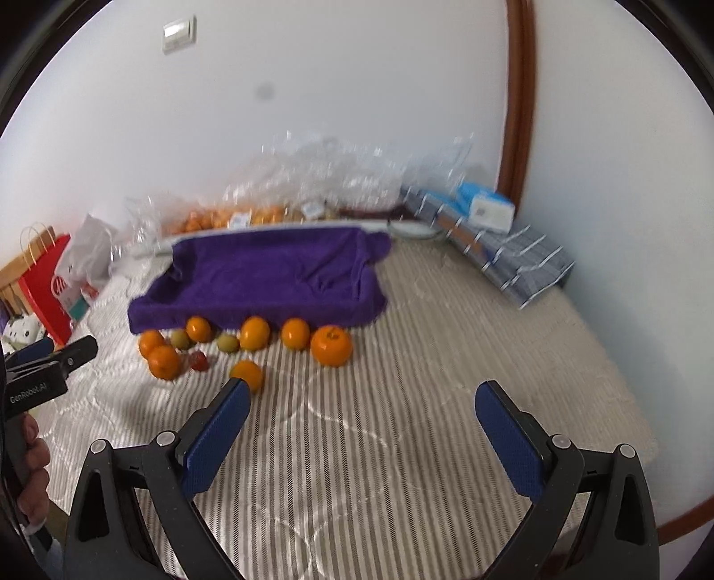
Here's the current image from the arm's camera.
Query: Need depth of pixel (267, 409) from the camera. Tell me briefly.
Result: Pixel (267, 409) has a depth from the camera of 9.5 inches.
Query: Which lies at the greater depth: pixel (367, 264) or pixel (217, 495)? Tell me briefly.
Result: Out of pixel (367, 264) and pixel (217, 495), the one further from the camera is pixel (367, 264).
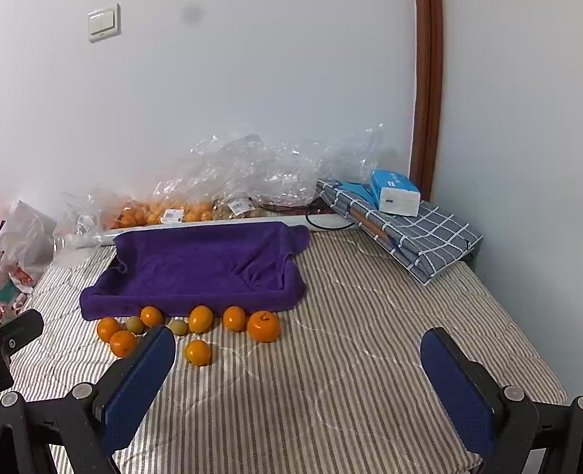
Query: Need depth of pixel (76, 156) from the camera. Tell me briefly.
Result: Pixel (76, 156) has a depth from the camera of 24.5 inches.
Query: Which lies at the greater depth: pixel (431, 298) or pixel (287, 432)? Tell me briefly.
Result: Out of pixel (431, 298) and pixel (287, 432), the one further from the camera is pixel (431, 298).
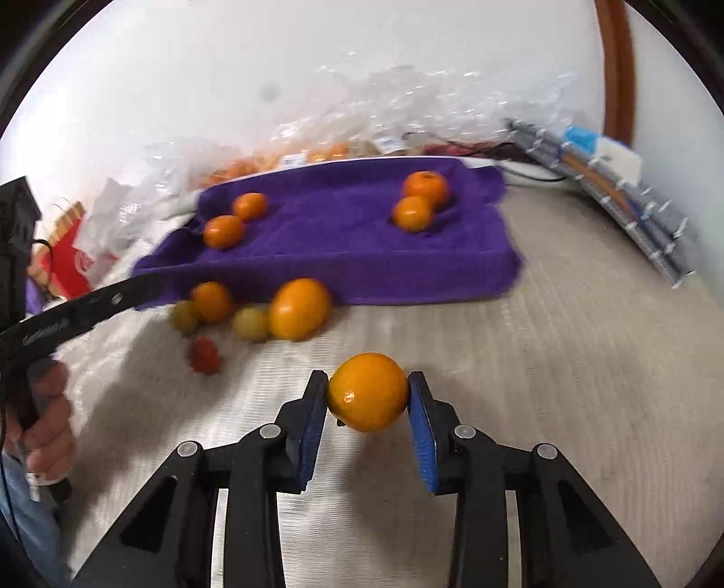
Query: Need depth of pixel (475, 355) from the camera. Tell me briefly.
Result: Pixel (475, 355) has a depth from the camera of 5.9 inches.
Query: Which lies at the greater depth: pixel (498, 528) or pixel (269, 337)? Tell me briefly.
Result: Out of pixel (498, 528) and pixel (269, 337), the one further from the camera is pixel (269, 337).
